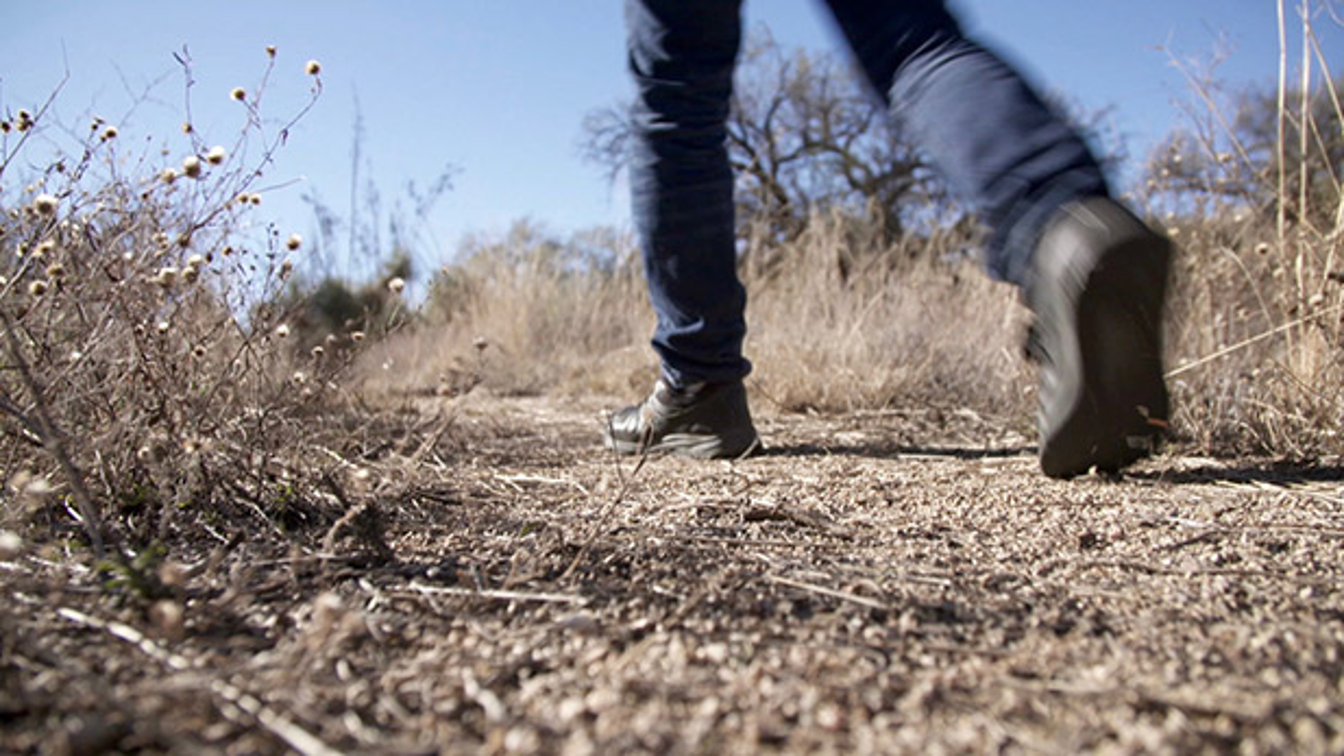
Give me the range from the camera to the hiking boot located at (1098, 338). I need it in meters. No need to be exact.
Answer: 1.06 m.
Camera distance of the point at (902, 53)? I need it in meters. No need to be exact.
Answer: 1.15 m.
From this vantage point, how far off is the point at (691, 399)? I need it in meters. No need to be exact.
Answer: 1.55 m.
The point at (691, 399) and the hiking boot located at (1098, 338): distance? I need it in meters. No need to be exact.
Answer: 0.65 m.
